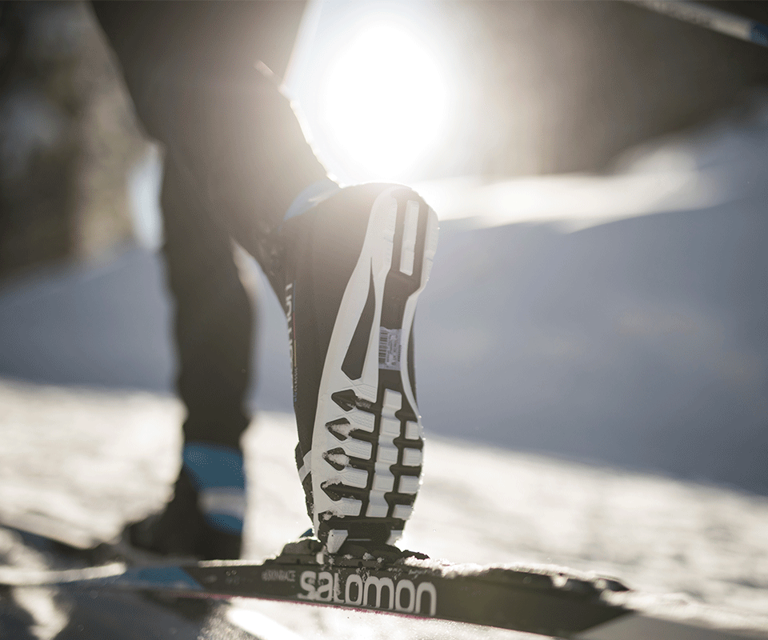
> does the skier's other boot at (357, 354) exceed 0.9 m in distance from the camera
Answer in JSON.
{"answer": false}
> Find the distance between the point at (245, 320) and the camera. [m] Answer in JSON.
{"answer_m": 0.756}
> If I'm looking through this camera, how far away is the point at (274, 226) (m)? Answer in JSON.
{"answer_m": 0.554}
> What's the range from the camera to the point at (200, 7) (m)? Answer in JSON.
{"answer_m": 0.599}
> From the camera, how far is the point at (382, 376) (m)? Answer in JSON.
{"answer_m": 0.520}
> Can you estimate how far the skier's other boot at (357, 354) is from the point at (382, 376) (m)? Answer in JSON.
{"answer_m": 0.026}
